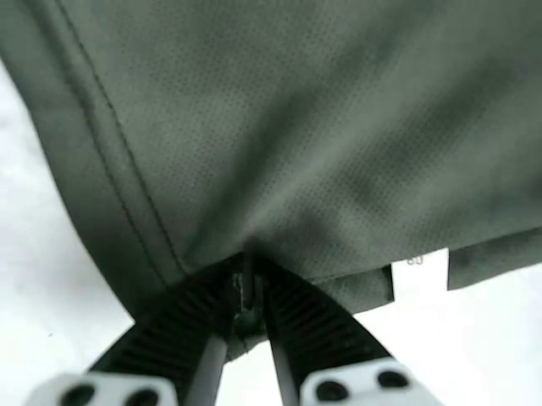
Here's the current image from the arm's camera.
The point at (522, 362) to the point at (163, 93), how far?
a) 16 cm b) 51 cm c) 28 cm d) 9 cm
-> a
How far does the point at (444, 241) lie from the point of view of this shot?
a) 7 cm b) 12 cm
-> b
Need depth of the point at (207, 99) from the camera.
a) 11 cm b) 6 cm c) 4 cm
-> a
